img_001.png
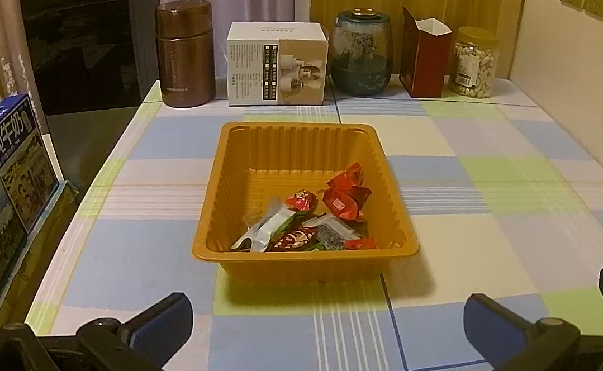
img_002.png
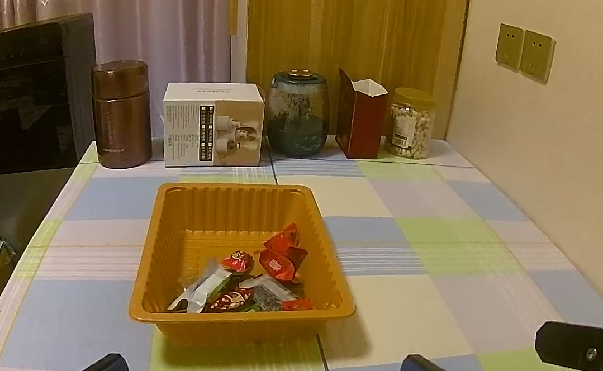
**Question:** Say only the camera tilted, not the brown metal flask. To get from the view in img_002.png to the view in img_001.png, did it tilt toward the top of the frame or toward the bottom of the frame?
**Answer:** toward the bottom of the frame

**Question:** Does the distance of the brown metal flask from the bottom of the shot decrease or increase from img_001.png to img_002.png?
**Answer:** decrease

